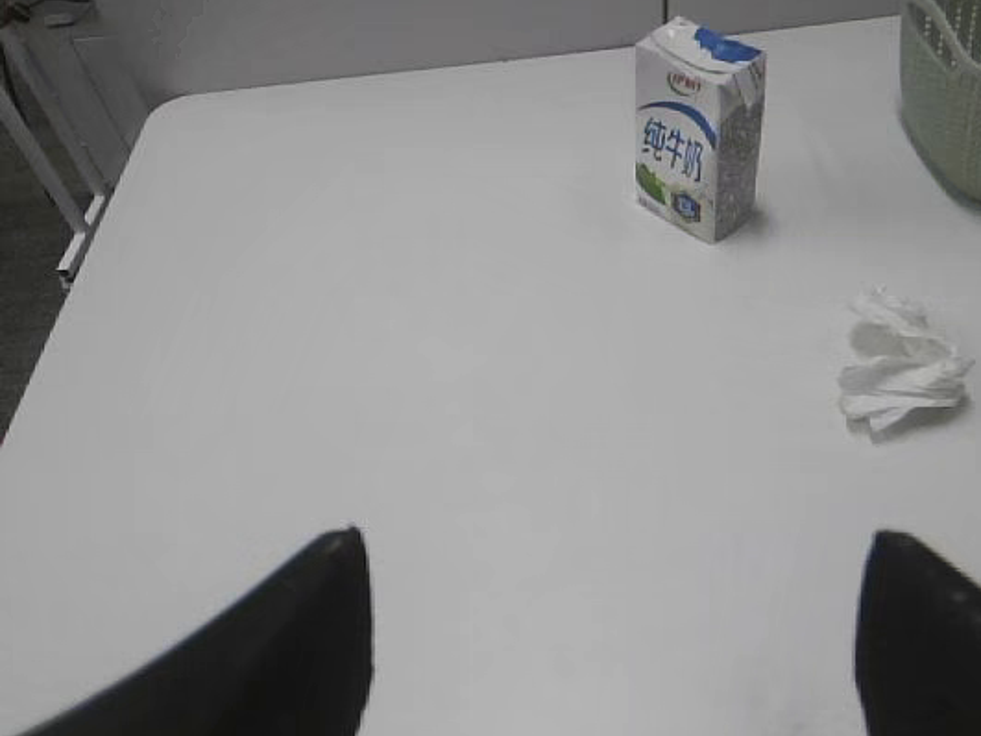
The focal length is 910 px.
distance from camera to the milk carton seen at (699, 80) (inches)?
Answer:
17.7 in.
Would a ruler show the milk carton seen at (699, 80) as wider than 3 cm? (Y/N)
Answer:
Y.
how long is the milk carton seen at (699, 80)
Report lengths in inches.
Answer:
4.4 in.
